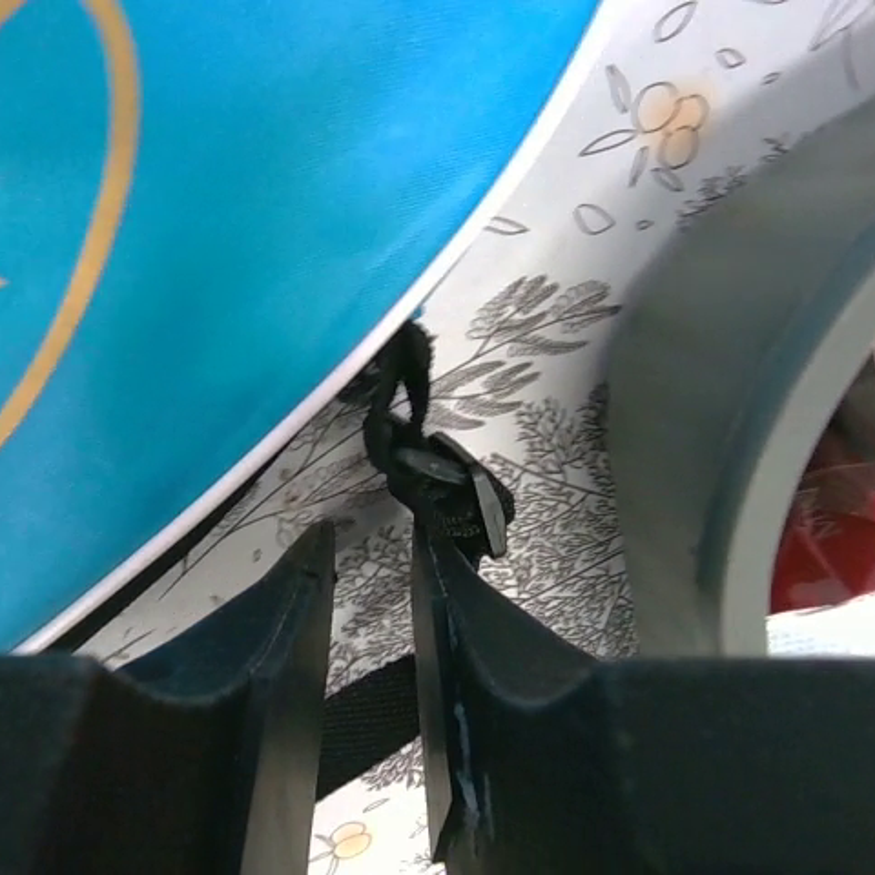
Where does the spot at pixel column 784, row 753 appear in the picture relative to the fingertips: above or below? The spot at pixel column 784, row 753 appears below the fingertips in the picture.
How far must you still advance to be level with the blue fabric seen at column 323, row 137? The blue fabric seen at column 323, row 137 is 0.6 in ahead.
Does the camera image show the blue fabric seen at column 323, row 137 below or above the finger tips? The blue fabric seen at column 323, row 137 appears above the finger tips in the camera image.
